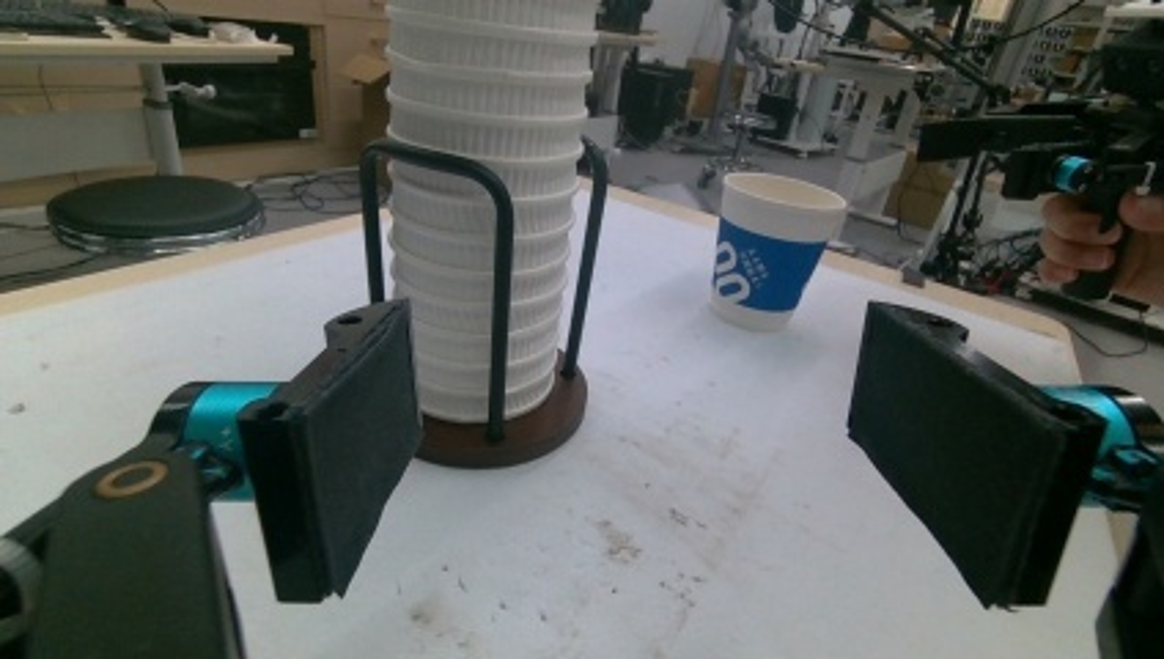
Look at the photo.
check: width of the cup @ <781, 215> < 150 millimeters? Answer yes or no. Yes
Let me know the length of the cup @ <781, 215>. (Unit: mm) 109
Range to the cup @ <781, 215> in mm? 360
